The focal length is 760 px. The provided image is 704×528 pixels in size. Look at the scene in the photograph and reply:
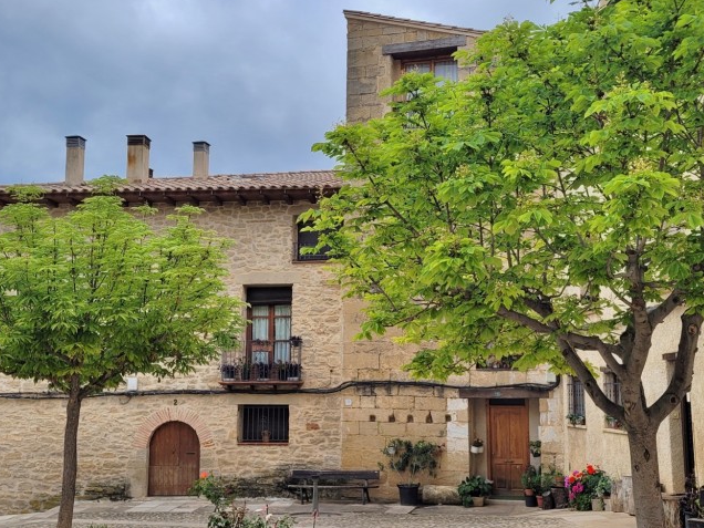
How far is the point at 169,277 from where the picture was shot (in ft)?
34.0

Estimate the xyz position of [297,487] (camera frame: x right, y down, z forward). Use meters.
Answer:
(-1.23, 5.05, 17.16)

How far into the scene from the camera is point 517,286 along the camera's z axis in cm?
628

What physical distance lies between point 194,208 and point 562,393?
951cm

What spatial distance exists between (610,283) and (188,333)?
6393 millimetres

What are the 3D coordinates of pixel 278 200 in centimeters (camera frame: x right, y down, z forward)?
(-178, -153, 1854)

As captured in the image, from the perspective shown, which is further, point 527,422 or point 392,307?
point 527,422

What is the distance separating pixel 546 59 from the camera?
6.55 metres

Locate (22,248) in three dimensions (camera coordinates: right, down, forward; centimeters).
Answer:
(-455, -21, 1060)

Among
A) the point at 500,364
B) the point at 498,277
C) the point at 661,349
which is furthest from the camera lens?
the point at 500,364

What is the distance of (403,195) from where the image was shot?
6.83 metres

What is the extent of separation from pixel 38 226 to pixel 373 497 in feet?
32.6

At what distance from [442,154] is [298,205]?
12399 millimetres

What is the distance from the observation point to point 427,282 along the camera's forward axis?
20.7 feet

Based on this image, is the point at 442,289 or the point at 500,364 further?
the point at 500,364

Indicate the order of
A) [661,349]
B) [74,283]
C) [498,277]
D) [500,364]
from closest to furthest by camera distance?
[498,277] < [74,283] < [661,349] < [500,364]

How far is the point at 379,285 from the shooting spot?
7.53 m

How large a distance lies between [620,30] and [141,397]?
15.0 meters

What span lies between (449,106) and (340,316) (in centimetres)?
1165

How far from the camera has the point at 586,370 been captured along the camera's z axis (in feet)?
24.0

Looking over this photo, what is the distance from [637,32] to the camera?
609 centimetres

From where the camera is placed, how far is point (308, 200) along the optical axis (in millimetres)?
18426

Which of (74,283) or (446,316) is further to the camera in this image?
(74,283)
